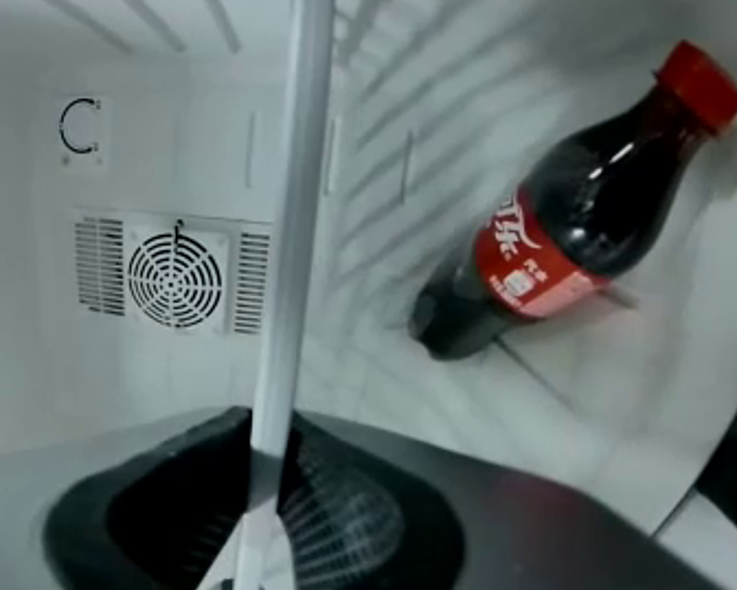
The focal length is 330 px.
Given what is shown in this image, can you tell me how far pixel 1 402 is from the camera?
6.32 inches

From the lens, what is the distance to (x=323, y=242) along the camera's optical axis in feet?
0.829

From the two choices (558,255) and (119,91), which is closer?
(558,255)

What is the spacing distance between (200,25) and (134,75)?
0.096 meters

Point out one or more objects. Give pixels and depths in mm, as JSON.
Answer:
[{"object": "thin white strip", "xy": [305, 126], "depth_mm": 75}]

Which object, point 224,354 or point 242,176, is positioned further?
point 224,354

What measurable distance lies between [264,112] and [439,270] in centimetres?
17.4

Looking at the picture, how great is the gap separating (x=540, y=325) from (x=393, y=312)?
11.4 cm

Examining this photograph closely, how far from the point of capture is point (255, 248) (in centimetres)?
24.3

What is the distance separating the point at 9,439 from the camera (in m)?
0.169

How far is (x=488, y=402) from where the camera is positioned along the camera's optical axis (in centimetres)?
25.5

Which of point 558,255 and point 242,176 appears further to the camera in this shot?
point 242,176

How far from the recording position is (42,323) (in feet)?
0.696

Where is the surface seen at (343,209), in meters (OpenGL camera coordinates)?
(-0.017, 0.064, -0.246)

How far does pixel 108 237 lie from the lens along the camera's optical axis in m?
0.210

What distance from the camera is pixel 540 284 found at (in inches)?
5.83

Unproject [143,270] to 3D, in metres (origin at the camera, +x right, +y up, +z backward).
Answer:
(-0.177, 0.015, -0.223)

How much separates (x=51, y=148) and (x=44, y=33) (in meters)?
0.113
